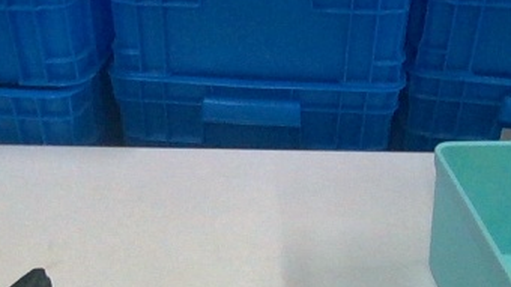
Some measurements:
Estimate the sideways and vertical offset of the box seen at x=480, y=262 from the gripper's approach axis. You'd move 126 millimetres right and 174 millimetres down.
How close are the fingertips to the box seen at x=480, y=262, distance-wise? Looks like 291 millimetres.
